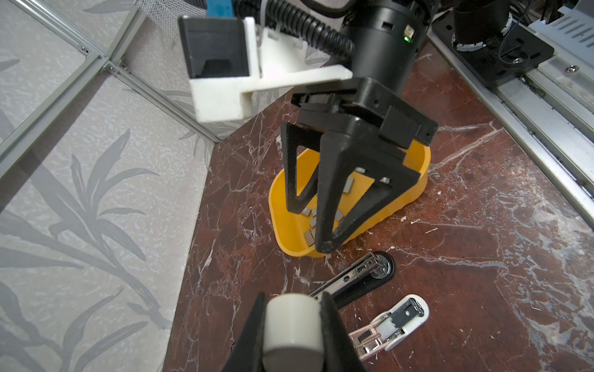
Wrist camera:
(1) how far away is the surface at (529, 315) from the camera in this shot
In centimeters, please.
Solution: approx. 19.3 centimeters
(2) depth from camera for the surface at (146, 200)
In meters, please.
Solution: approx. 0.592 meters
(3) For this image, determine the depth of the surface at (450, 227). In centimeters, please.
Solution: approx. 25.7 centimeters
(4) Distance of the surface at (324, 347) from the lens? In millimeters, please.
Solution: approx. 69 millimeters
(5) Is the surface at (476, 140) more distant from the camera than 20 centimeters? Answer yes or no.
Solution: yes
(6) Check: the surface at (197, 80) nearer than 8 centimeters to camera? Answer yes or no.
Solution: no
